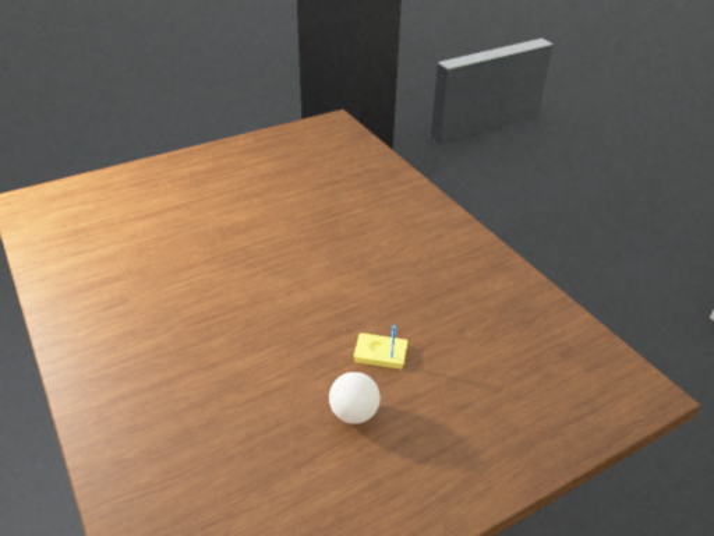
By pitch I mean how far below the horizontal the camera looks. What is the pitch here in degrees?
about 40°
